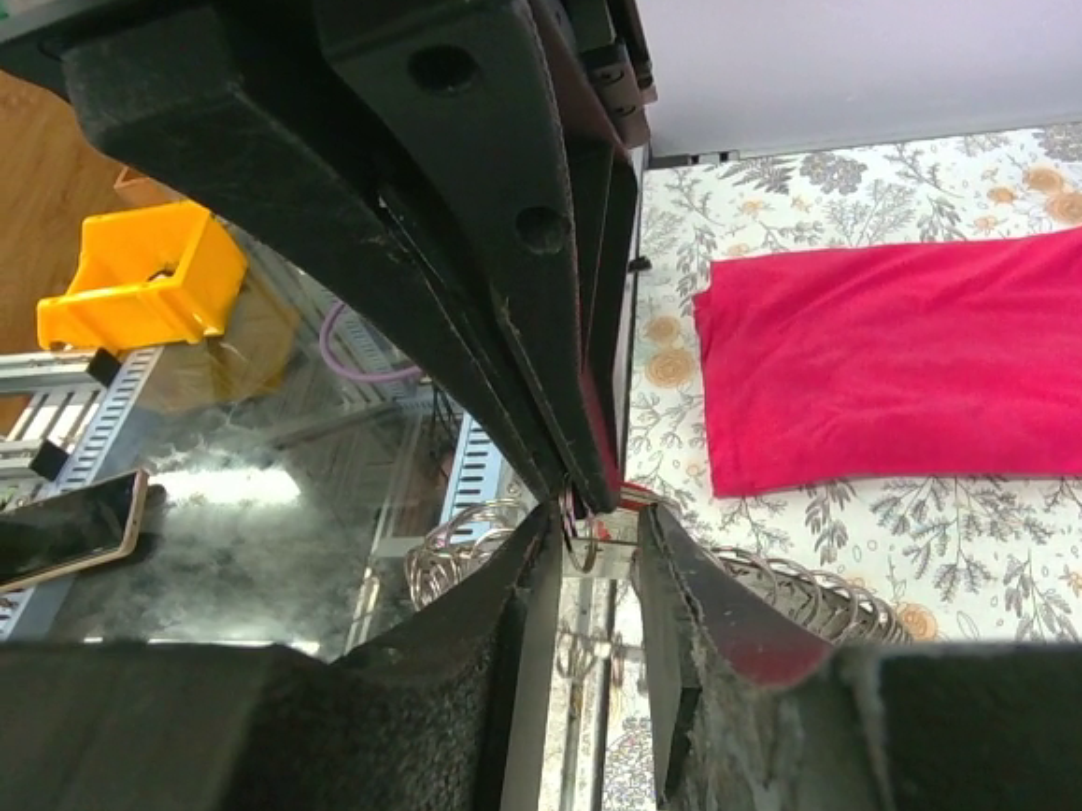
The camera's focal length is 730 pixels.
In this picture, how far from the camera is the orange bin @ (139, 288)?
0.642 meters

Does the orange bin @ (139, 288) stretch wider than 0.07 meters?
yes

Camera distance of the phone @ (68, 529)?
0.587 meters

